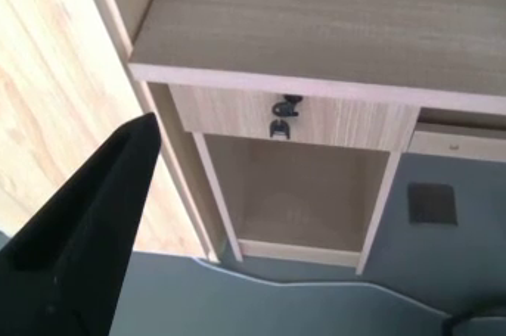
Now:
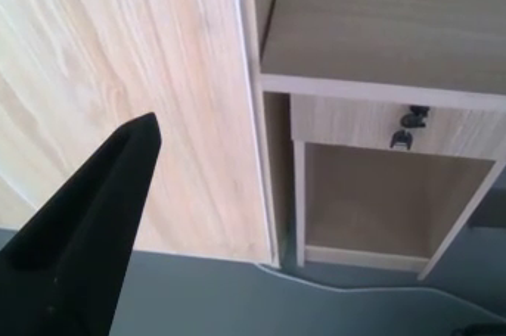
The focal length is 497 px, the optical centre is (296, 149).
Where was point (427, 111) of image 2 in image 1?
[300, 100]
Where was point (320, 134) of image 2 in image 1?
[209, 125]
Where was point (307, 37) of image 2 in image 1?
[182, 27]
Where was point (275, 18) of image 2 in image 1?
[152, 9]
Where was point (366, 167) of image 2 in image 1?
[306, 162]
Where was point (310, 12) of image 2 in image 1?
[189, 3]
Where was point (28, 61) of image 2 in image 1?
out of view
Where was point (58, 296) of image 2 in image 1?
on the gripper
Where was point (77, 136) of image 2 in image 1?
out of view
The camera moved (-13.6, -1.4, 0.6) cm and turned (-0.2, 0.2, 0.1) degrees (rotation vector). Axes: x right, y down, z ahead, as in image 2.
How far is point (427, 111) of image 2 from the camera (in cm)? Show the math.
Same point in image 1: (300, 100)
Lens distortion: small
Corrected for the turn = (300, 100) rotated by (0.2, -0.2, -0.1) degrees = (298, 98)
Shift in x = 298 - 427 = -129 px
Pixels from centre = 298 - 296 = 2 px
Depth = (focal length * move right - pixels from centre * move ahead) / shift = (497 * (-13.6) - 2 * 0.6) / (-129) = (-6759.2 - 1.2) / (-129) = -6760.4 / (-129) = 52.4 cm
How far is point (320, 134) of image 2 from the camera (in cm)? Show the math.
Same point in image 1: (209, 125)
Lens distortion: small
Corrected for the turn = (209, 125) rotated by (0.2, -0.2, -0.1) degrees = (207, 123)
Shift in x = 207 - 320 = -113 px
Pixels from centre = 207 - 296 = -89 px
Depth = (focal length * move right - pixels from centre * move ahead) / shift = (497 * (-13.6) - (-89) * 0.6) / (-113) = (-6759.2 - (-53.4)) / (-113) = -6705.8 / (-113) = 59.3 cm
